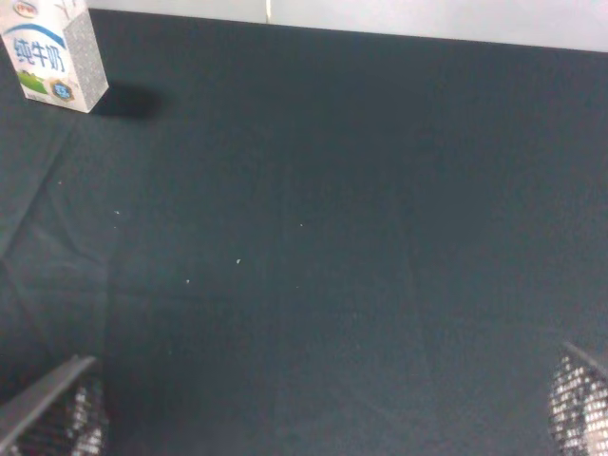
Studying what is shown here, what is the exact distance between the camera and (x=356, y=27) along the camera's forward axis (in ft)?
2.047

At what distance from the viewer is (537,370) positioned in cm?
37.8

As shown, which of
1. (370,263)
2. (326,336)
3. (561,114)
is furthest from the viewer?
(561,114)

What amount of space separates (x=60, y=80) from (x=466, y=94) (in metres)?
0.378

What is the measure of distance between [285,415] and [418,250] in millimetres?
164

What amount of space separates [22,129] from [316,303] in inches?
12.33

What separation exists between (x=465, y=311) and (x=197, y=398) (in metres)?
0.193

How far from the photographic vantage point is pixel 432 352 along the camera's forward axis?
0.384m

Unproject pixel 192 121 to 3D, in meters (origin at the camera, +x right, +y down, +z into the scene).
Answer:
(-0.101, -0.102, 0.529)

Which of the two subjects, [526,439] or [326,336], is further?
[326,336]

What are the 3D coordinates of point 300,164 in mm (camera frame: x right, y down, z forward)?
(-1, -58, 497)

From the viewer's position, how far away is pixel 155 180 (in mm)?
479

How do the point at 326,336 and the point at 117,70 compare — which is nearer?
the point at 326,336

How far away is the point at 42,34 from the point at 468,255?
38.2cm

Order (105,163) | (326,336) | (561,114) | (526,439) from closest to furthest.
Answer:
(526,439), (326,336), (105,163), (561,114)

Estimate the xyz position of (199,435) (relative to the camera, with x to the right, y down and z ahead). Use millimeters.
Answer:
(-62, 122, 346)

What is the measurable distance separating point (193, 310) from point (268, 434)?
10.3cm

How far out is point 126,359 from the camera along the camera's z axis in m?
0.376

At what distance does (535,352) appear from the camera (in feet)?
1.269

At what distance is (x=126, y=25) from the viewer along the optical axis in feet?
2.046

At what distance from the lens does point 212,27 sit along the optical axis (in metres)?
0.628

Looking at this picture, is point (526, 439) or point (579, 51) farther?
point (579, 51)

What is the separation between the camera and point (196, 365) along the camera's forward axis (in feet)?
1.229
